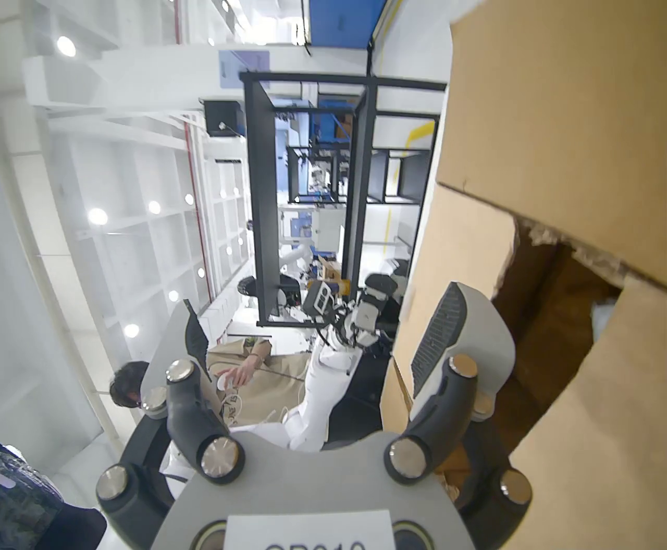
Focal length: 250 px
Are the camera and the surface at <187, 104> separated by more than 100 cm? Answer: yes
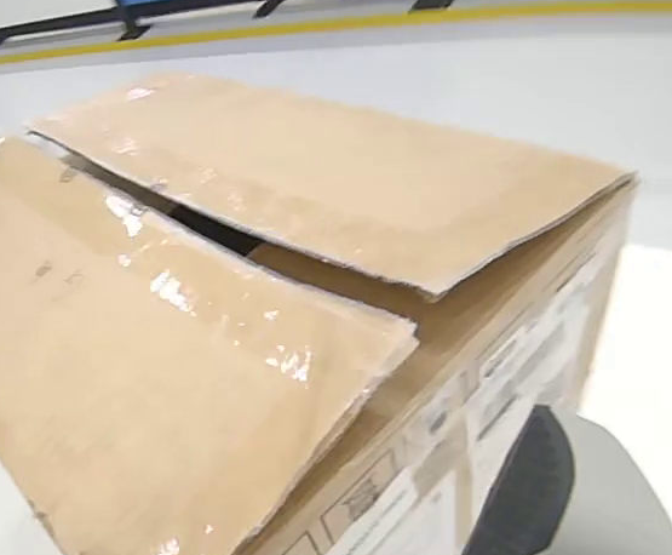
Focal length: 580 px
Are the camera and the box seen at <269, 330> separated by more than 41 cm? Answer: no
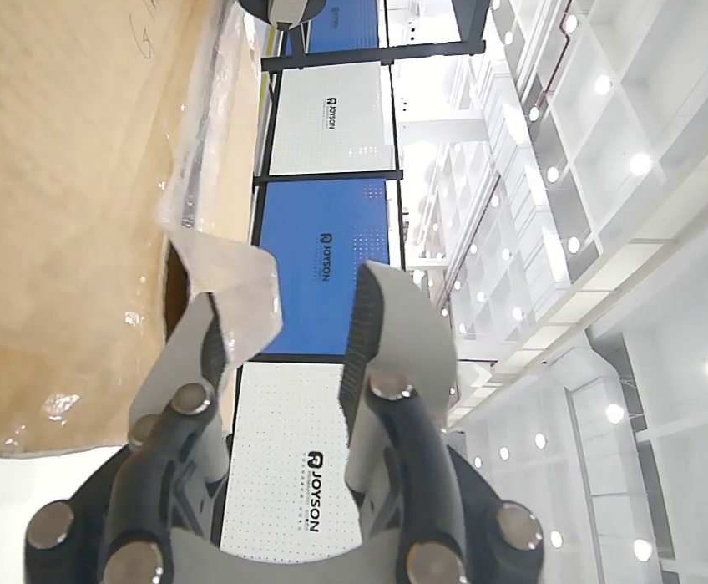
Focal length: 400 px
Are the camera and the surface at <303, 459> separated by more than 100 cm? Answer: yes
